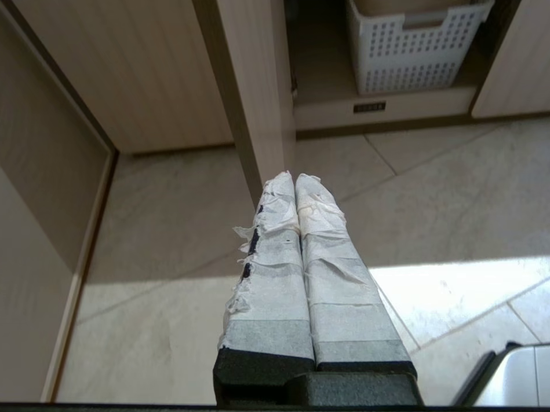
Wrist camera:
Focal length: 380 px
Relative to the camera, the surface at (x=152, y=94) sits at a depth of 788mm.
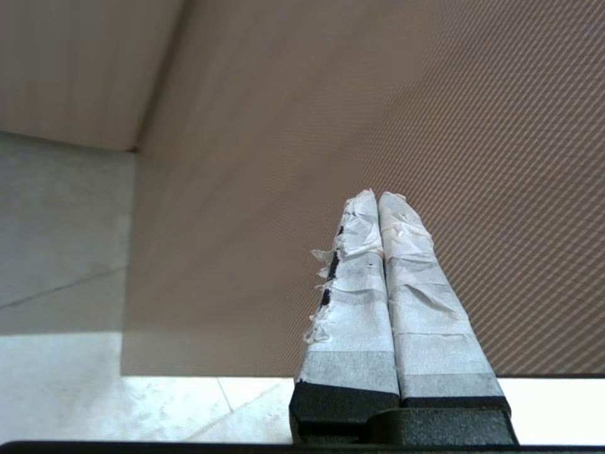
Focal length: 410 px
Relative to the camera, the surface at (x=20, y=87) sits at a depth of 623mm.
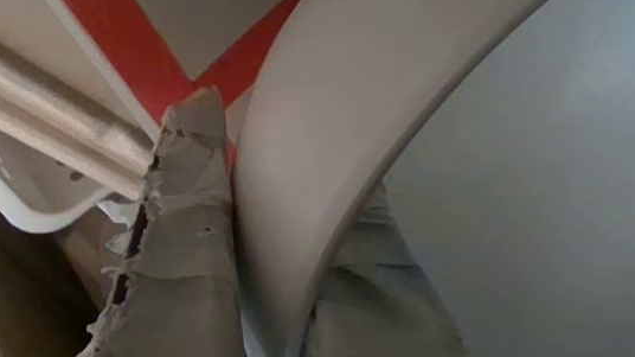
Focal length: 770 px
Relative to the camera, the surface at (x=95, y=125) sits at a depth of 236mm.
